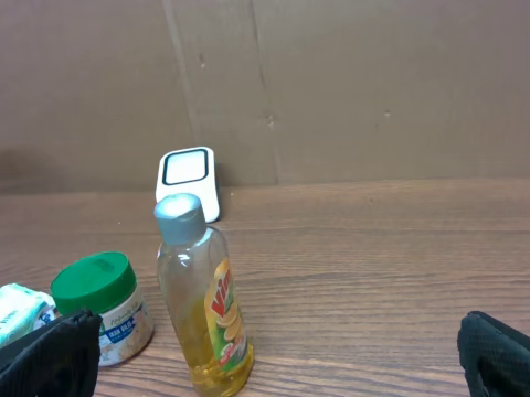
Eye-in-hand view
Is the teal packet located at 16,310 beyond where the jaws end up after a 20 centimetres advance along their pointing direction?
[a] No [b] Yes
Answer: a
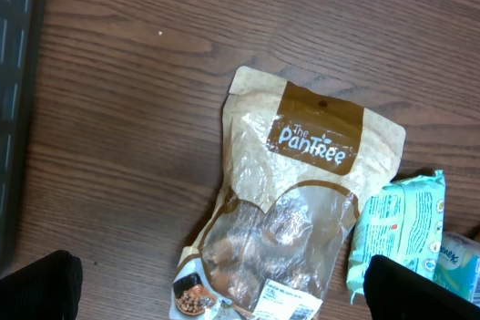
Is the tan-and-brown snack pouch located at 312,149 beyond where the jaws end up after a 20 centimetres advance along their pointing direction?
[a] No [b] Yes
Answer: a
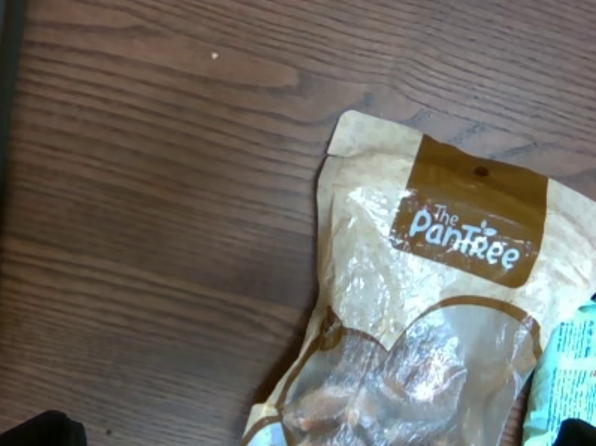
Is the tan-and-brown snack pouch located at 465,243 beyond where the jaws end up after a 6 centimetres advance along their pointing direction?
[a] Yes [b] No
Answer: a
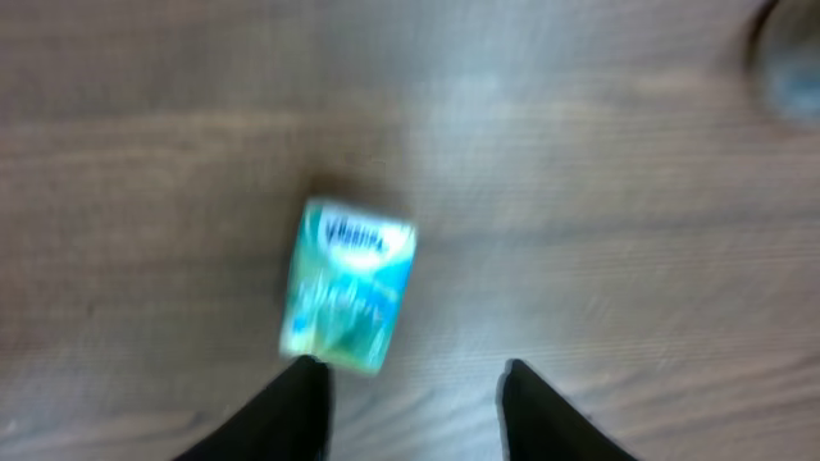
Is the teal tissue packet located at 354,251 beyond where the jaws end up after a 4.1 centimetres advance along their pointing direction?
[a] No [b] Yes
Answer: b
